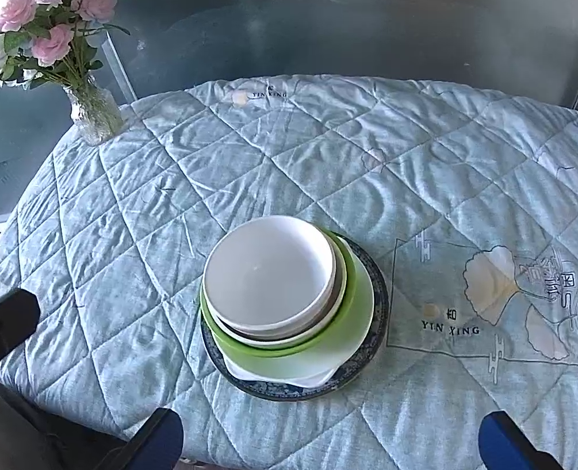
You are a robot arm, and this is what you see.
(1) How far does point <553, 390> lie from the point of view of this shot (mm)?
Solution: 235 millimetres
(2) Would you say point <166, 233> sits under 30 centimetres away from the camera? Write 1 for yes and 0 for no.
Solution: 0
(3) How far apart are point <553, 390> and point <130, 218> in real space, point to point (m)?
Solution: 0.544 metres
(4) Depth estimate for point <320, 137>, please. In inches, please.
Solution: 19.4 inches
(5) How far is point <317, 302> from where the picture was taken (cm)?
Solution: 23.9 centimetres
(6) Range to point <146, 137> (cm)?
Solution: 58.5 centimetres
